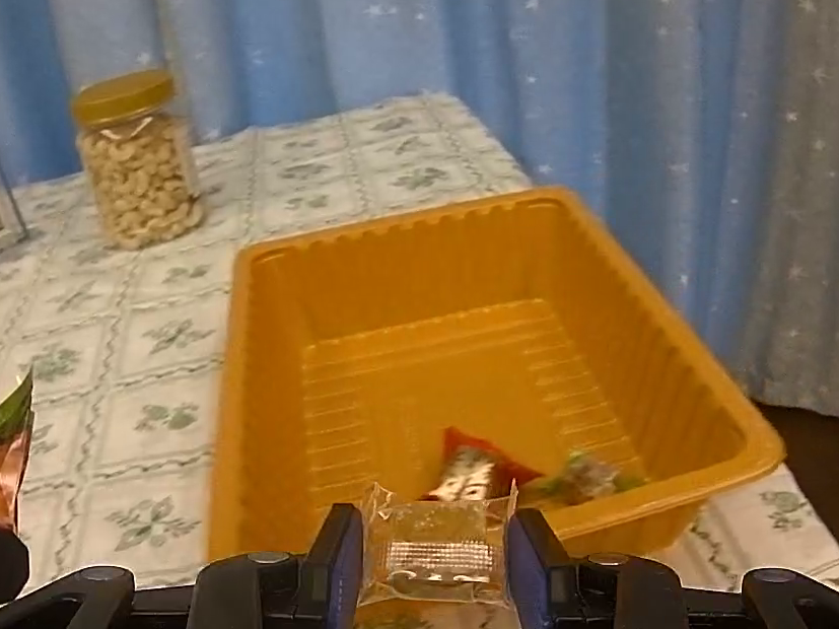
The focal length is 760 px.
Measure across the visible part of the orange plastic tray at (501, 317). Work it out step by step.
Actual span ≈ 22.8 cm
Edge pixels: (224, 375), (723, 369)
Span in pixels = √((723 − 224)² + (375 − 369)²) = 499 px
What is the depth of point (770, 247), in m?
1.26
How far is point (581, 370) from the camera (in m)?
0.42
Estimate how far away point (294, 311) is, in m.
0.47
